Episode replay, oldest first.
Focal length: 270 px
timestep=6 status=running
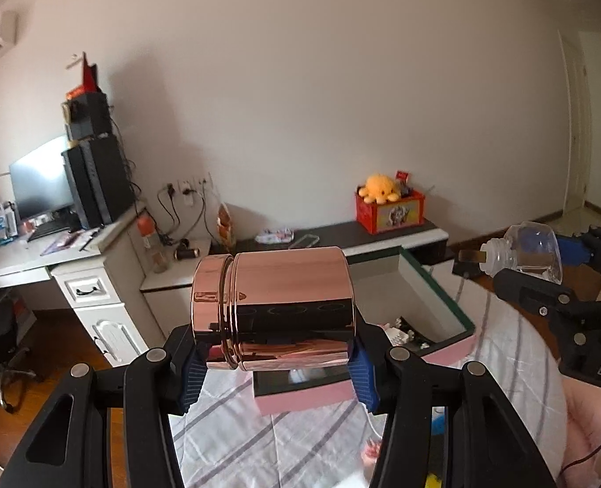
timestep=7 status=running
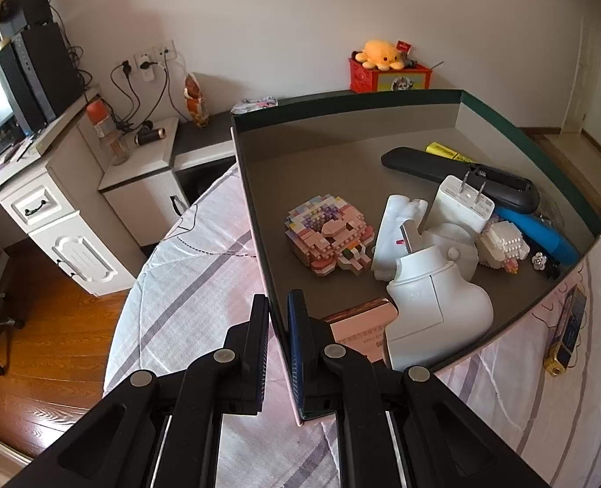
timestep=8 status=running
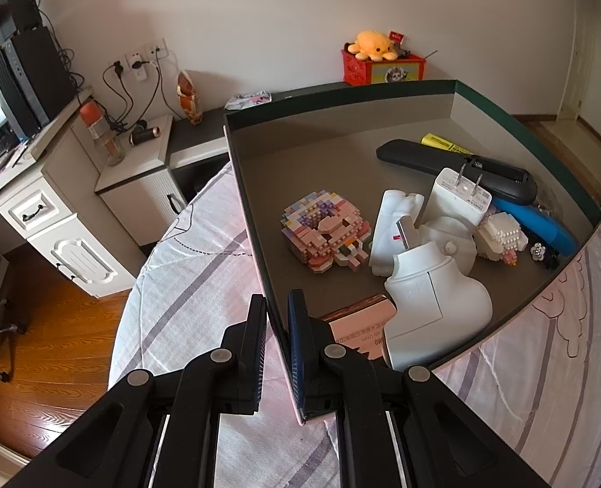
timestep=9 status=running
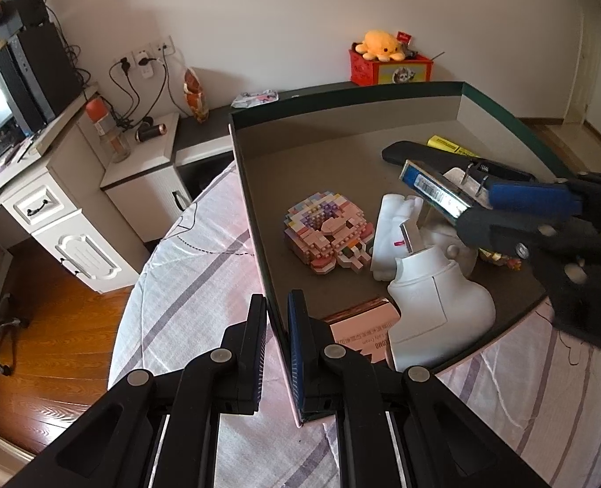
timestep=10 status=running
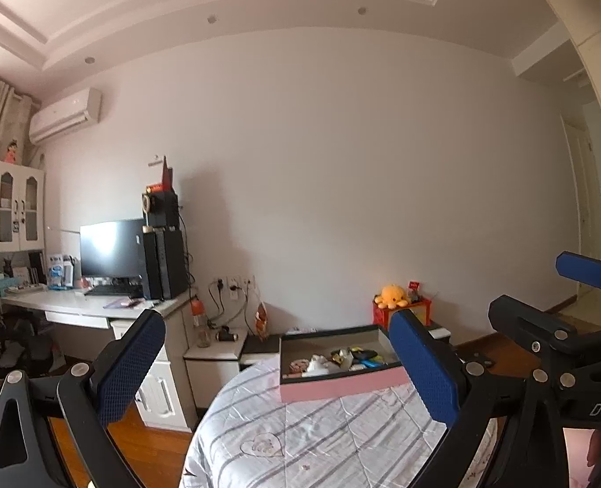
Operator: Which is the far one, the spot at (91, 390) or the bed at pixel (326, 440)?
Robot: bed at pixel (326, 440)
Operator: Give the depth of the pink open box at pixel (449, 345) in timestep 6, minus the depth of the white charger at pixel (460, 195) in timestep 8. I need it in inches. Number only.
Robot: 5.2
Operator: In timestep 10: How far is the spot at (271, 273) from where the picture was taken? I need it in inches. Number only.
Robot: 63.9
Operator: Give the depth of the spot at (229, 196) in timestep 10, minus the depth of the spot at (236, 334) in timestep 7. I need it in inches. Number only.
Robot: 59.4
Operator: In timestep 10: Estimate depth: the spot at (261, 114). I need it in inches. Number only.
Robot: 63.1
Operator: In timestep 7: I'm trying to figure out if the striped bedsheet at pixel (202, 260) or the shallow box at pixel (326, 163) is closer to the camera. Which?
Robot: striped bedsheet
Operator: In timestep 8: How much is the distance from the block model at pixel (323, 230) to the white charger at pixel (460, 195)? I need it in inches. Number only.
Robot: 3.6
